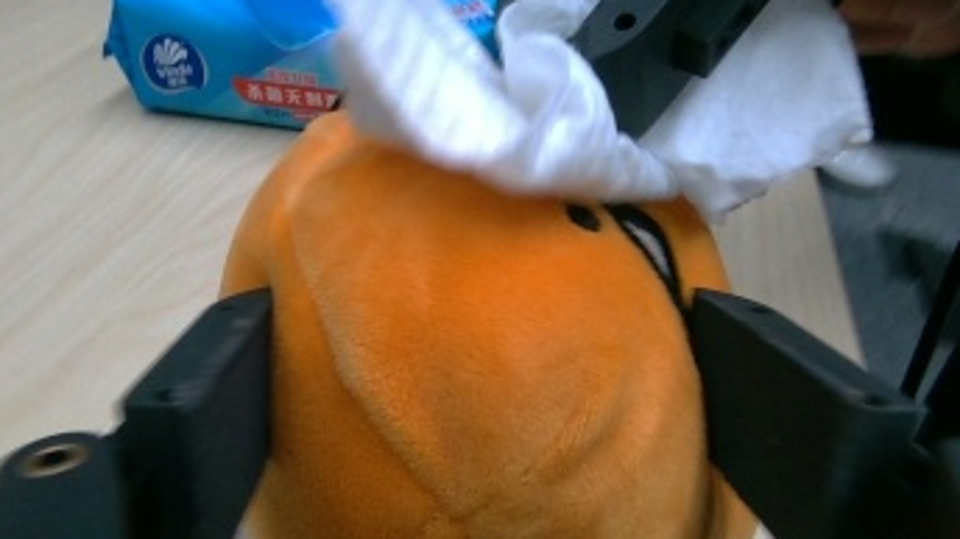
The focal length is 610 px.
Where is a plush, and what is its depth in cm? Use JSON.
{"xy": [492, 487], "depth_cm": 7.2}
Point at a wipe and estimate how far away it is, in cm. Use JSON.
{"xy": [760, 129], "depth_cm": 9.8}
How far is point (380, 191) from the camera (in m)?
0.083
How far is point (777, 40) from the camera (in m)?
0.102
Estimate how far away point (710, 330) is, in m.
0.086
